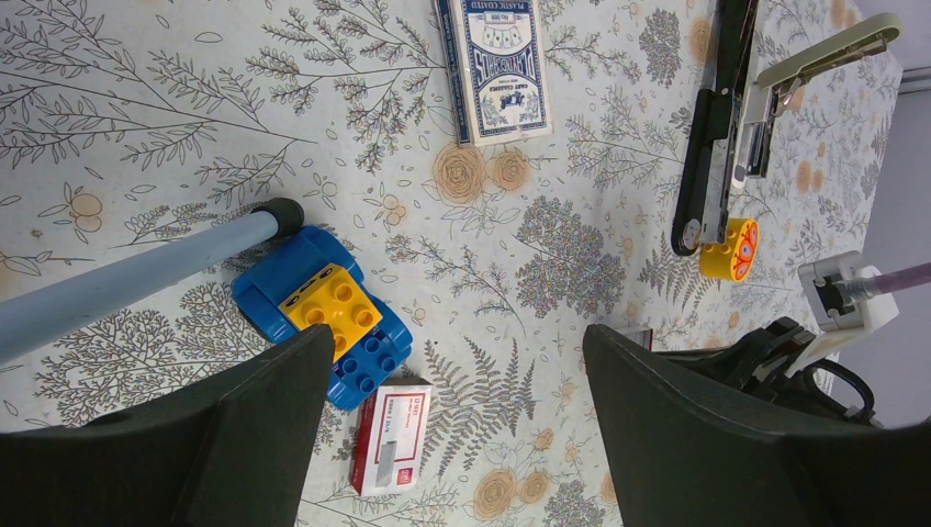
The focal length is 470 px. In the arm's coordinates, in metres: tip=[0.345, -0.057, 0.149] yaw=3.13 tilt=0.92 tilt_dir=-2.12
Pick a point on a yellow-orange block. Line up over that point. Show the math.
Yellow-orange block: pixel (331, 301)
Where the gripper would land: (364, 292)
Offset right in the picture ≈ -0.016 m
Offset up in the picture ≈ -0.002 m
Picture right, in the arm's axes = (cos(yaw), sin(yaw)) = (cos(3.13), sin(3.13)) = (-1.000, 0.012)
Picture up, in the arm's axes = (-sin(yaw), cos(yaw)) = (-0.012, -1.000)
Move = offset right × picture right + offset up × picture up = -0.016 × (-1.000, 0.012) + (-0.002) × (-0.012, -1.000) = (0.016, 0.002) m
Goal = tip + move = (0.345, -0.057) + (0.016, 0.002) = (0.361, -0.055) m
Length of the move = √(0.016² + 0.002²) = 0.016 m
Lined up already (within 0.02 m)? 0.016 < 0.02, so yes
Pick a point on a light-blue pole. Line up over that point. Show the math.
Light-blue pole: pixel (46, 313)
Where the gripper would land: (364, 292)
Offset right in the picture ≈ -0.103 m
Offset up in the picture ≈ 0.012 m, ignoring height (the point only appears below the landing spot because of the viewpoint)
Picture right, in the arm's axes = (cos(yaw), sin(yaw)) = (cos(3.13), sin(3.13)) = (-1.000, 0.012)
Picture up, in the arm's axes = (-sin(yaw), cos(yaw)) = (-0.012, -1.000)
Move = offset right × picture right + offset up × picture up = -0.103 × (-1.000, 0.012) + 0.012 × (-0.012, -1.000) = (0.103, -0.013) m
Goal = tip + move = (0.345, -0.057) + (0.103, -0.013) = (0.448, -0.070) m
Length of the move = √(0.103² + (-0.013)²) = 0.104 m
Lined up already (within 0.02 m)? 0.104 ≥ 0.02, so no
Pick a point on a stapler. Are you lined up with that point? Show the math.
Stapler: pixel (738, 109)
Where the gripper would land: (364, 292)
Offset right in the picture ≈ 0.363 m
Offset up in the picture ≈ 0.131 m
Picture right, in the arm's axes = (cos(yaw), sin(yaw)) = (cos(3.13), sin(3.13)) = (-1.000, 0.012)
Picture up, in the arm's axes = (-sin(yaw), cos(yaw)) = (-0.012, -1.000)
Move = offset right × picture right + offset up × picture up = 0.363 × (-1.000, 0.012) + 0.131 × (-0.012, -1.000) = (-0.365, -0.127) m
Goal = tip + move = (0.345, -0.057) + (-0.365, -0.127) = (-0.020, -0.184) m
Length of the move = √((-0.365)² + (-0.127)²) = 0.386 m
Lined up (within 0.02 m)? 0.386 ≥ 0.02, so no
